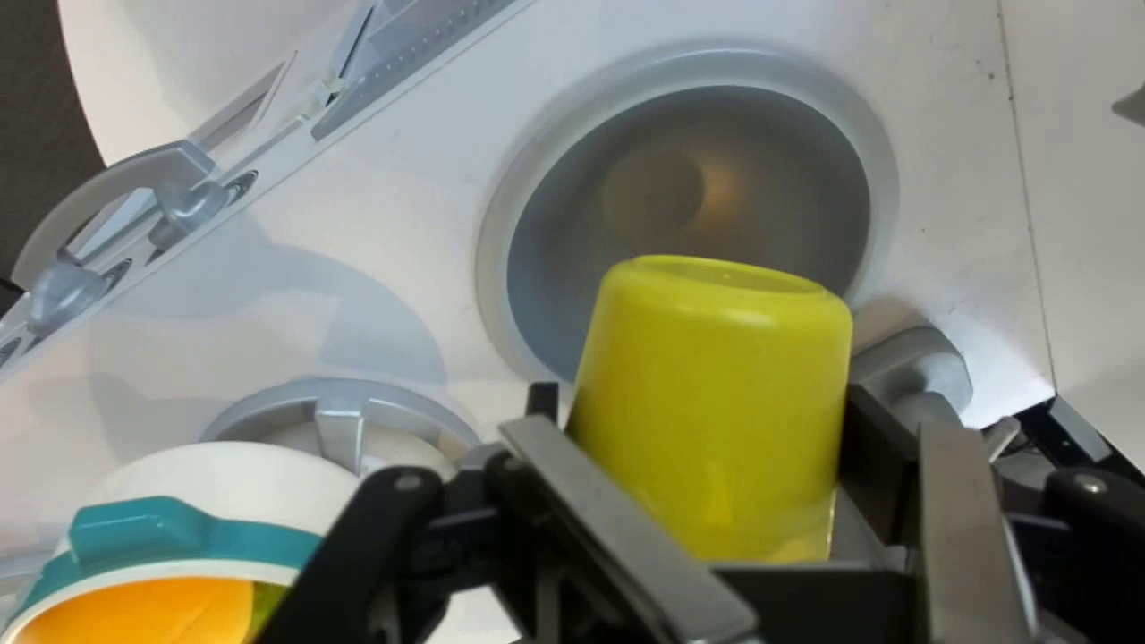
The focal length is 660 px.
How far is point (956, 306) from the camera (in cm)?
28.2
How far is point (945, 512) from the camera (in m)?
0.102
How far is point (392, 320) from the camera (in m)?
0.248
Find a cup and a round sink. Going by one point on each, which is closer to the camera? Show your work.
Cup: at (715, 394), depth ≈ 11.9 cm
Round sink: at (779, 170), depth ≈ 24.4 cm
Depths: 11.9 < 24.4
Closer to the camera: cup
